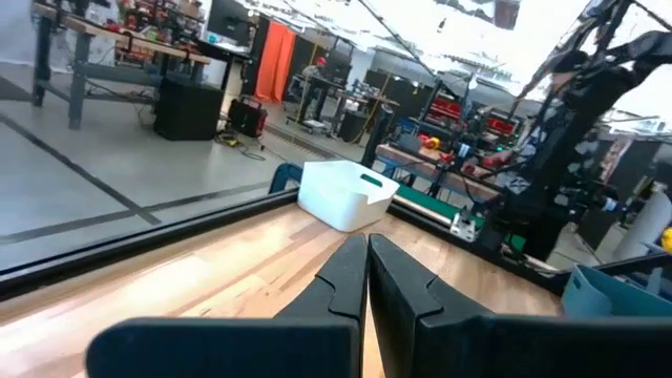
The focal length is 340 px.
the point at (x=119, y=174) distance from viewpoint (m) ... 2.43
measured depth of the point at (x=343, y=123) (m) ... 5.44
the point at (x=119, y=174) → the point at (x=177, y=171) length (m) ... 0.46
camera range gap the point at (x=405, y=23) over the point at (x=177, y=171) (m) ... 1.89
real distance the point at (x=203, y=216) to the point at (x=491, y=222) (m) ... 0.56
